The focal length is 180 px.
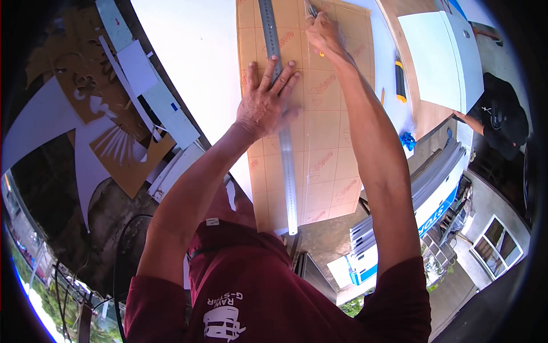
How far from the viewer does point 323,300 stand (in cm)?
23.8

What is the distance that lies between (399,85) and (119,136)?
1262 millimetres

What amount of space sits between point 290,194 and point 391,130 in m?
0.318

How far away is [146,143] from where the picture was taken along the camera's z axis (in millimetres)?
861

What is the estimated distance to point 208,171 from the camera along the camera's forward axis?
0.864 ft

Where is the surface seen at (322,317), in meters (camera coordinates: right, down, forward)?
(0.072, 0.190, 0.173)

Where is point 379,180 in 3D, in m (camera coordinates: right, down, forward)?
(0.157, 0.005, 0.217)

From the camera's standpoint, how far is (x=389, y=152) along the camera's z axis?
0.202m

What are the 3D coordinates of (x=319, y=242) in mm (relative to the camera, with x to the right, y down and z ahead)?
(568, 744, 1837)

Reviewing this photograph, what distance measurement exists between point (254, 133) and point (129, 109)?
100.0 cm

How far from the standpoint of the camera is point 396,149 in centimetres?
19.7

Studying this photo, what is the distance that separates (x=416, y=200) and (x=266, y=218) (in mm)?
642

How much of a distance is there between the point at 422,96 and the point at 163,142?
4.760 feet

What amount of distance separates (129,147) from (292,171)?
0.918 m

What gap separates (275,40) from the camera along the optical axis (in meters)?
0.284

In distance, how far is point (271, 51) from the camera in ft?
0.970

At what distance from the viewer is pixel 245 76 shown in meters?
0.313

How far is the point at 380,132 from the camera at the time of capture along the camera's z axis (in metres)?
0.207
